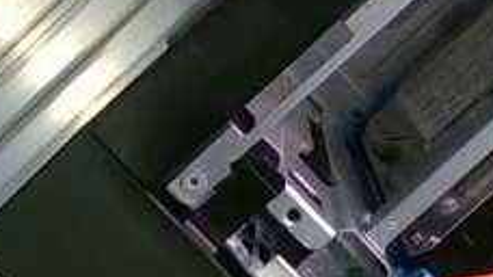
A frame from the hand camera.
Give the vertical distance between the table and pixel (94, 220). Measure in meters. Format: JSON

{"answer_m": 0.179}

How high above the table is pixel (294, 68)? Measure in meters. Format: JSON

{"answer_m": 0.176}

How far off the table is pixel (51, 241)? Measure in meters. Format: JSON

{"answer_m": 0.179}

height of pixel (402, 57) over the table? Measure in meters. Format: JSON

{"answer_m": 0.000}

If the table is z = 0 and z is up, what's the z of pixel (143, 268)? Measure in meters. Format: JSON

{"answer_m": 0.179}

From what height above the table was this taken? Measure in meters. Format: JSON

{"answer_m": 0.356}

